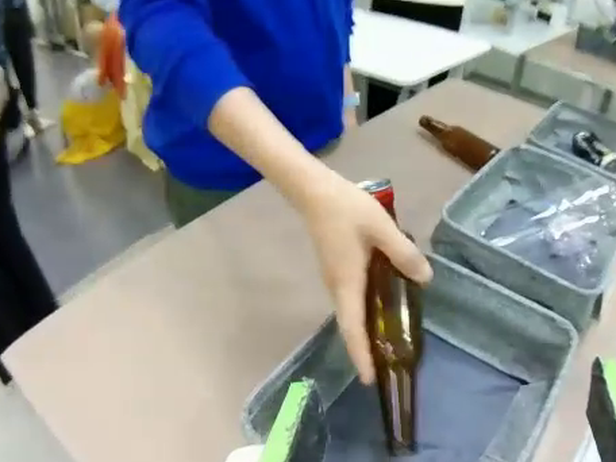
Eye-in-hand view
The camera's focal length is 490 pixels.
Planning a pinch grasp on the brown bottle at pixel (397, 339): how wide is it, in m?

0.039

distance camera the brown bottle at pixel (397, 339)
[m]

0.377

What is the true length of the brown bottle at pixel (397, 339), not its size in pixels, in m?

0.153

What distance is the dark printed can at pixel (603, 151) from the camera at, in m?

0.908

